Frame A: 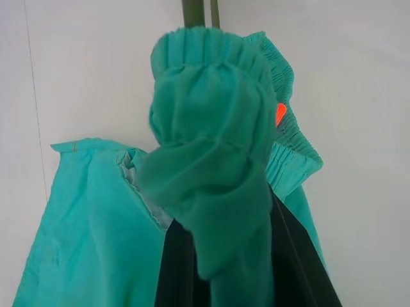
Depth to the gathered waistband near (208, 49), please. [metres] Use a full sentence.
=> The depth of the gathered waistband near (208, 49) is 0.069 metres.
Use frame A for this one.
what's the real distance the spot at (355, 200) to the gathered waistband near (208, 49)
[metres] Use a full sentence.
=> Going straight from the spot at (355, 200) to the gathered waistband near (208, 49) covers 0.143 metres.
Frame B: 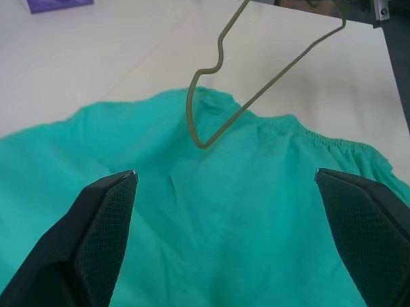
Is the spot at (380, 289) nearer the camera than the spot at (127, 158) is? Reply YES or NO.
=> YES
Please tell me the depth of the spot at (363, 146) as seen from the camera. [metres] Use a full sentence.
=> The spot at (363, 146) lies at roughly 0.263 metres from the camera.
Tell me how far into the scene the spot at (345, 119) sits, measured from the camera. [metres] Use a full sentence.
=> The distance between the lens and the spot at (345, 119) is 0.332 metres.
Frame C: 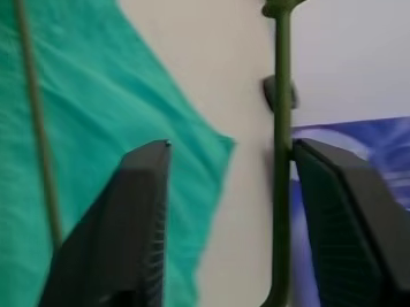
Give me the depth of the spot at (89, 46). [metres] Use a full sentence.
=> The distance from the camera to the spot at (89, 46) comes out to 0.333 metres.
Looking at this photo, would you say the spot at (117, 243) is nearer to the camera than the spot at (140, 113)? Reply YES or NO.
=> YES
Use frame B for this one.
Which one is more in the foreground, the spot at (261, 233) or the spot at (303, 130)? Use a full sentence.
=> Out of the spot at (261, 233) and the spot at (303, 130), closest to the camera is the spot at (261, 233).
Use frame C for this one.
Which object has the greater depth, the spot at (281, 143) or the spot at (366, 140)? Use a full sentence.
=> Comparing the spot at (366, 140) and the spot at (281, 143), the more distant object is the spot at (366, 140).
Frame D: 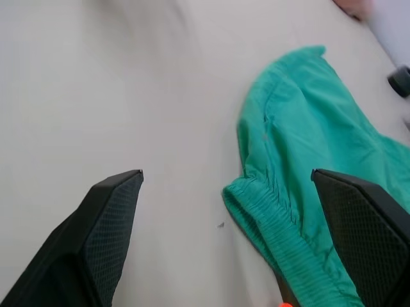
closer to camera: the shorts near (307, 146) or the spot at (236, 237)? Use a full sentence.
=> Checking the shorts near (307, 146) against the spot at (236, 237), the one with less depth is the spot at (236, 237).
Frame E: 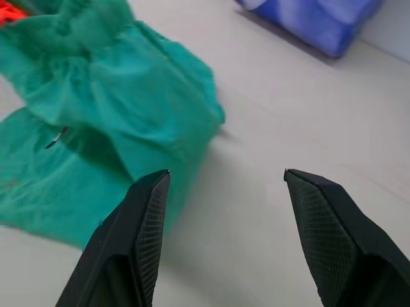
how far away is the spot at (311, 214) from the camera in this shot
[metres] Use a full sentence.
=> Along the camera's viewing axis, the spot at (311, 214) is 0.079 metres out.
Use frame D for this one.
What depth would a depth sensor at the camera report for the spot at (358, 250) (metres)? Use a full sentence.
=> The depth of the spot at (358, 250) is 0.072 metres.
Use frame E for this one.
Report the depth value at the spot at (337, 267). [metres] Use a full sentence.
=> The spot at (337, 267) sits 0.065 metres from the camera.
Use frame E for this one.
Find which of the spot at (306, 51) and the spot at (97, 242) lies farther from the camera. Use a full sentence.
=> Between the spot at (306, 51) and the spot at (97, 242), the object deeper in the scene is the spot at (306, 51).
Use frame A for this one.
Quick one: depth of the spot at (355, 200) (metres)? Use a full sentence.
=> Relative to the camera, the spot at (355, 200) sits at a depth of 0.159 metres.
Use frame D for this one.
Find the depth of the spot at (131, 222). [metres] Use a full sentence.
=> The spot at (131, 222) lies at roughly 0.088 metres from the camera.
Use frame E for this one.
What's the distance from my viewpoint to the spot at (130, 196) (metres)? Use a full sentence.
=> The camera sees the spot at (130, 196) at a depth of 0.075 metres.
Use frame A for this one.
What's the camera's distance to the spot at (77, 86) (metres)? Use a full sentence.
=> Measured from the camera, the spot at (77, 86) is 0.289 metres away.
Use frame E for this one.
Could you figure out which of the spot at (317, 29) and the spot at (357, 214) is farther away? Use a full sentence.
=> Seen from the camera, of the spot at (317, 29) and the spot at (357, 214) the further one is the spot at (317, 29).
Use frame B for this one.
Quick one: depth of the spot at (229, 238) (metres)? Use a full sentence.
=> The spot at (229, 238) is at a depth of 0.200 metres.
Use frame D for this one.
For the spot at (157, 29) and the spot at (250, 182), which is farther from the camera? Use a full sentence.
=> For the spot at (157, 29) versus the spot at (250, 182), the deeper object is the spot at (157, 29).
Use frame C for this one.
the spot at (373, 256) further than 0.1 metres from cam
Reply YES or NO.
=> NO
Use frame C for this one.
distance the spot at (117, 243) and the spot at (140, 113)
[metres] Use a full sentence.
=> Between the spot at (117, 243) and the spot at (140, 113), the distance is 0.304 metres.
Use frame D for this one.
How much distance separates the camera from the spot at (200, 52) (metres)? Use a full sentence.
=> Looking through the camera, the spot at (200, 52) is about 0.253 metres away.
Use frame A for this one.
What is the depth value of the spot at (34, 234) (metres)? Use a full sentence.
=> The scene depth at the spot at (34, 234) is 0.261 metres.
